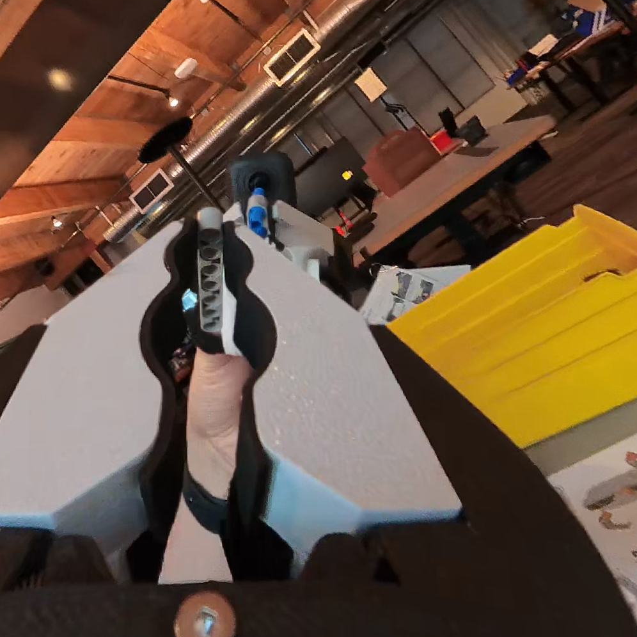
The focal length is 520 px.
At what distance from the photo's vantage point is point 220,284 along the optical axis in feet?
0.455

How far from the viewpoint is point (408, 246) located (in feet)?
6.121

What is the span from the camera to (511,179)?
1.861 meters

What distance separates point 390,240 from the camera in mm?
1741

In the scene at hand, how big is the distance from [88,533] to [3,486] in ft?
0.042

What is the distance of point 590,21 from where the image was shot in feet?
14.360

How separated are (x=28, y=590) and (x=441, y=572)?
0.148 feet

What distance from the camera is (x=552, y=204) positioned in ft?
13.110

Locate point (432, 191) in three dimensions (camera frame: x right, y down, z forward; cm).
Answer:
(38.2, -46.7, 191.0)

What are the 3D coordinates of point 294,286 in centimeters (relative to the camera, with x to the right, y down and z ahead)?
(-0.6, -0.7, 10.6)

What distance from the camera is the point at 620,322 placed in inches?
17.48

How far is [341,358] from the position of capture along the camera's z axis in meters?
0.091

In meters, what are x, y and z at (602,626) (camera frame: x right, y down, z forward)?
(0.028, 0.031, 0.064)

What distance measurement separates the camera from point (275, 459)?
0.239 ft
